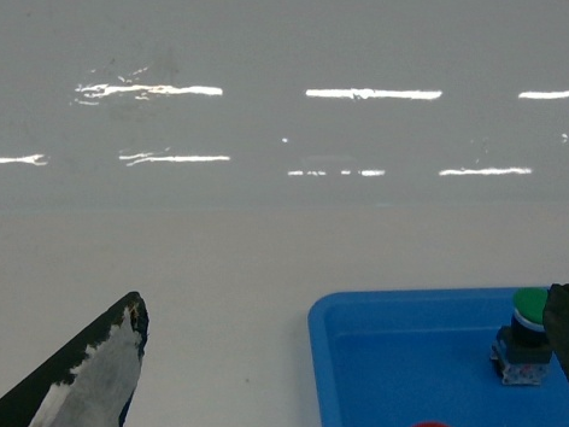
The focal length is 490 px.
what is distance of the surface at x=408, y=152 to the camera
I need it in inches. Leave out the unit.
25.2
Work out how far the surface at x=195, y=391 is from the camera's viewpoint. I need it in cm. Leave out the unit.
37.8
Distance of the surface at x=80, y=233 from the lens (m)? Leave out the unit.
0.565
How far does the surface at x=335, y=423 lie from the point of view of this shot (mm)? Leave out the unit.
316
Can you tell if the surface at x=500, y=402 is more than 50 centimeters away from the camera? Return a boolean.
False
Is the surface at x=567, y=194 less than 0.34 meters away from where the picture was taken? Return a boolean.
False
